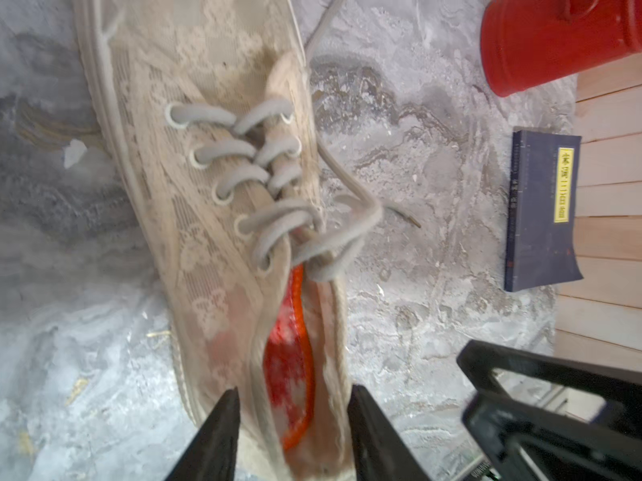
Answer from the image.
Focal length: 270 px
**Question:** i need the depth for the surface at [453, 418]
Tell me briefly.
**Answer:** The camera is separated from the surface at [453, 418] by 0.317 metres.

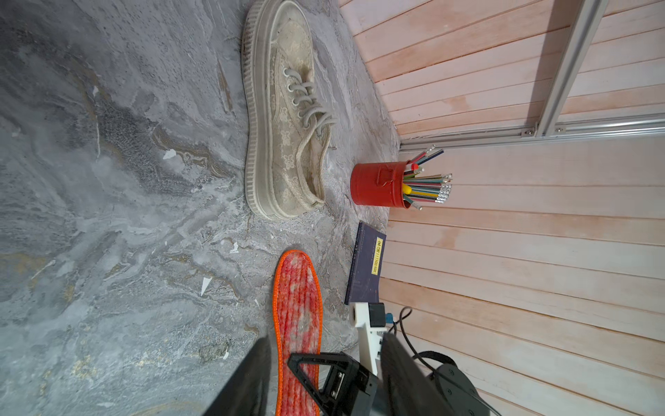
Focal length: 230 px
**Question:** i need the depth for the surface at [512, 275]
Tell me briefly.
**Answer:** The camera is separated from the surface at [512, 275] by 0.608 metres.

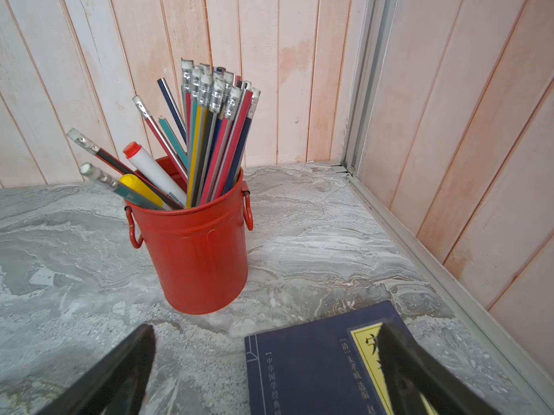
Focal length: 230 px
**Question:** i need the depth for the surface at [394, 232]
Tell me briefly.
**Answer:** The camera is separated from the surface at [394, 232] by 0.326 metres.

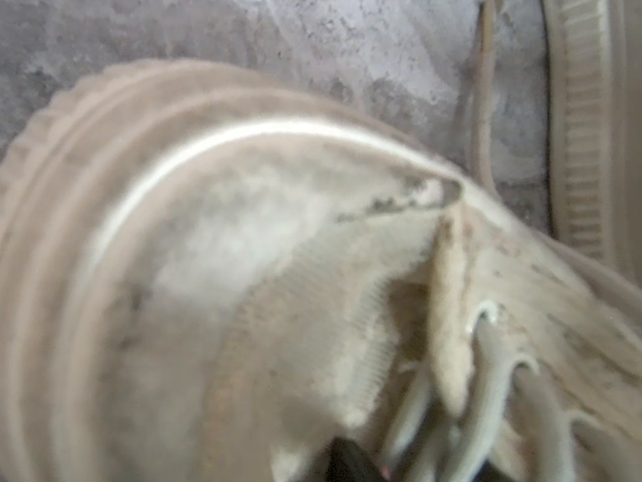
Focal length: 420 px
**Question:** i need the depth for the surface at [471, 124]
Tell me briefly.
**Answer:** The camera is separated from the surface at [471, 124] by 0.159 metres.

